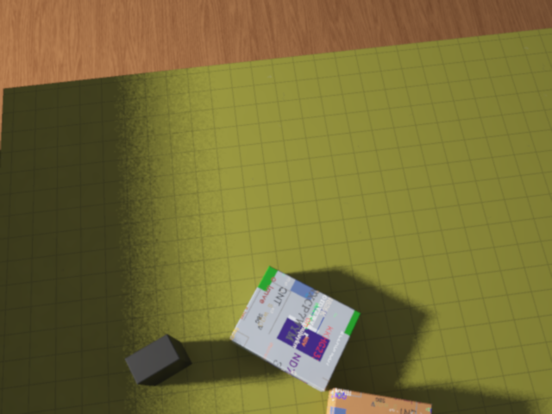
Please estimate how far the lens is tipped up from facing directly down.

20°

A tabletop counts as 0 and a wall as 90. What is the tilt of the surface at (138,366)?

0°

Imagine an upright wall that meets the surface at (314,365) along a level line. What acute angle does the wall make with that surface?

90°

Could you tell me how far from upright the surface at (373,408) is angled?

90°

